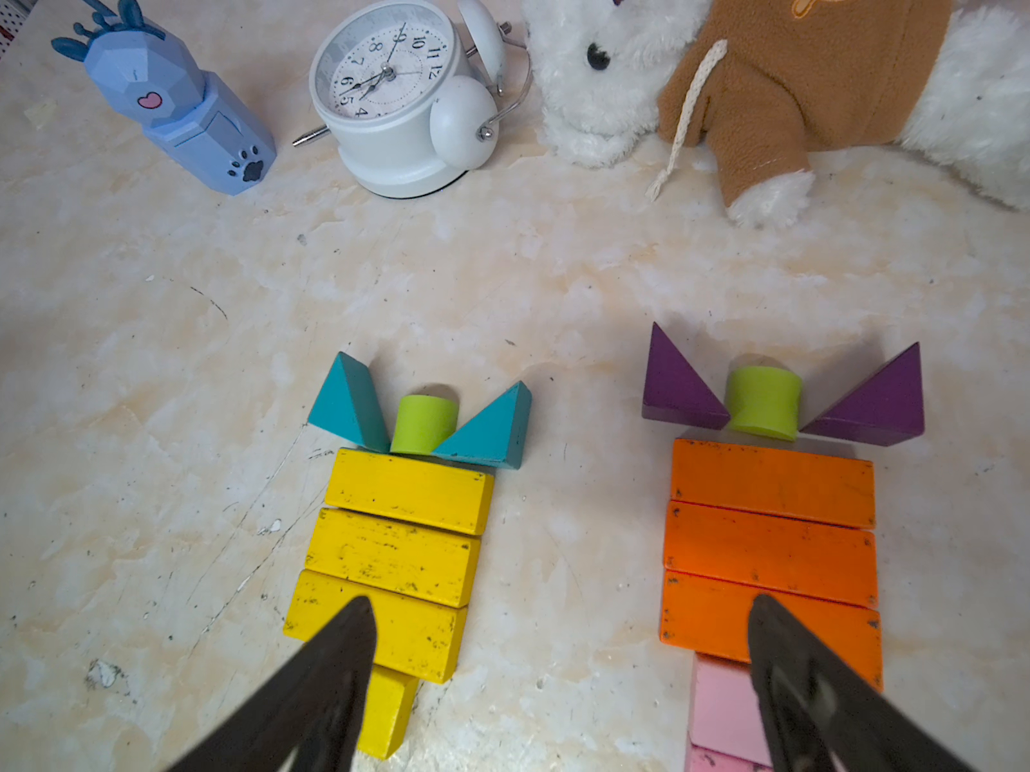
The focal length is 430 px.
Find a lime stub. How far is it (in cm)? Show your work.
Location: (424, 423)
Opposite edges: (420, 454), (430, 396)
Size in the image = sqrt((430 - 420)^2 + (454 - 396)^2) = 59 px
Real size: about 3.1 cm
Depth = focal length * real size / size in the image = 430 * 3.1 / 59 = 22.6 cm
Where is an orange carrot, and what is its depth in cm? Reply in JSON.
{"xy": [772, 547], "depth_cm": 19.8}
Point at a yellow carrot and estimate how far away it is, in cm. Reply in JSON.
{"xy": [394, 555], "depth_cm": 22.4}
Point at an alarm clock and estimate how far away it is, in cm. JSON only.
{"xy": [394, 87], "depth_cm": 28.0}
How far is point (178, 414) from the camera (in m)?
0.288
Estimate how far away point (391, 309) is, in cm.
28.5
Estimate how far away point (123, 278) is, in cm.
33.3
